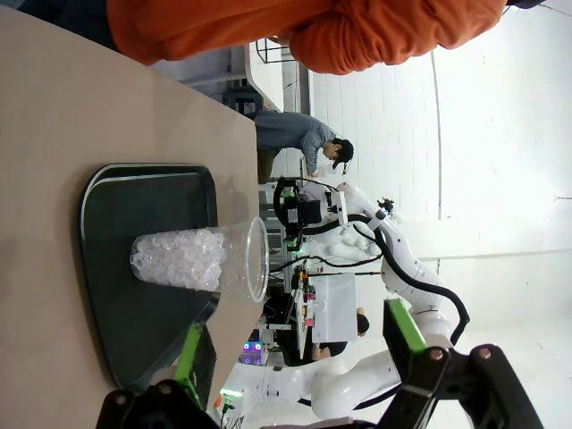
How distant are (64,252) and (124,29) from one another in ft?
1.382

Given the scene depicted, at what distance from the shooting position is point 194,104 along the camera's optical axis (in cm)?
48.7

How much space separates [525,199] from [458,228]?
1200 mm

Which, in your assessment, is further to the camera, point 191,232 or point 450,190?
point 450,190

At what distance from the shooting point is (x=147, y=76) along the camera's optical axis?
13.57 inches

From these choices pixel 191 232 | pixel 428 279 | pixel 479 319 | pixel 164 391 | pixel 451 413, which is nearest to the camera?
pixel 164 391

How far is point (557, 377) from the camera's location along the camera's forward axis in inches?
118.24

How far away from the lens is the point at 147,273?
0.334 metres

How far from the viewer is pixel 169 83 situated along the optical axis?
40.0cm

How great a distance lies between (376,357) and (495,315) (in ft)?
15.220

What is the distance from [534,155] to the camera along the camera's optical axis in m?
3.744

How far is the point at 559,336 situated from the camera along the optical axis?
12.015 ft

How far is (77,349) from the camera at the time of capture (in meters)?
0.248

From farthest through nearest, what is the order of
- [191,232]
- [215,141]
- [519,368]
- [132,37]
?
1. [519,368]
2. [215,141]
3. [132,37]
4. [191,232]

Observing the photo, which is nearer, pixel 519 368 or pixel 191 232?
pixel 191 232

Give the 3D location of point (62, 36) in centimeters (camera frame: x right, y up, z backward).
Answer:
(-20.6, 17.4, -19.1)

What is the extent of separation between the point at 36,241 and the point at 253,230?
223 mm

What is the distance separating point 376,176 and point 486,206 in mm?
1683

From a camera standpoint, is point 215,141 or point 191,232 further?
point 215,141

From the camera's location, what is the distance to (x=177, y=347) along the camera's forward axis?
0.447 metres

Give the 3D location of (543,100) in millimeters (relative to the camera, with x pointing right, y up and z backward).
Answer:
(3743, 1985, -3519)

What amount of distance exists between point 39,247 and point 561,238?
5797 millimetres

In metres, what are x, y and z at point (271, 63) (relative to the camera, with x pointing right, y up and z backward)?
(-0.083, 0.584, -1.011)
